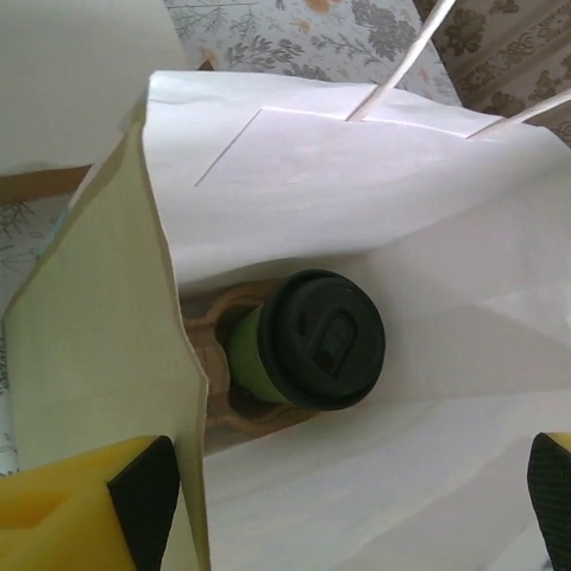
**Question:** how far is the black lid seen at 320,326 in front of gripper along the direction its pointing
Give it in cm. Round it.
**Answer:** 16 cm

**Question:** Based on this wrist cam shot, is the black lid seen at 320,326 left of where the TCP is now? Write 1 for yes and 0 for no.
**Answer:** 1

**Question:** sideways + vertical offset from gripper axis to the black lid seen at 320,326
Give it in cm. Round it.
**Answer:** 2 cm to the left and 7 cm down

